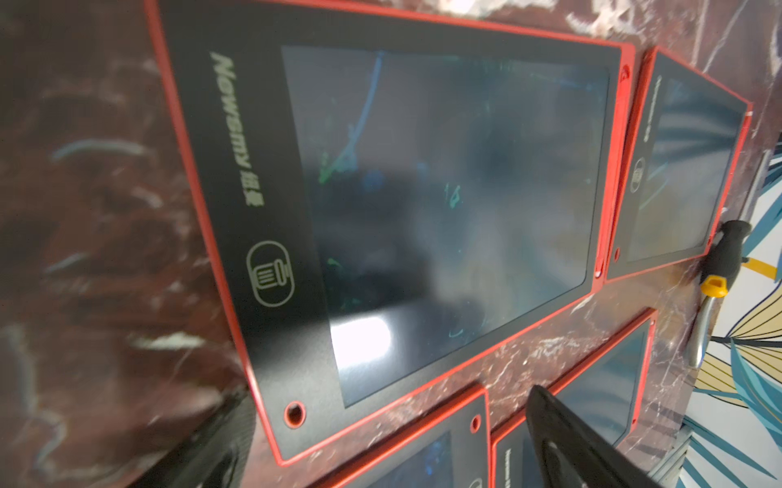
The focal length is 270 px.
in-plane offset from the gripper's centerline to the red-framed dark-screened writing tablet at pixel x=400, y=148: 4 millimeters to the right / 72 millimeters up
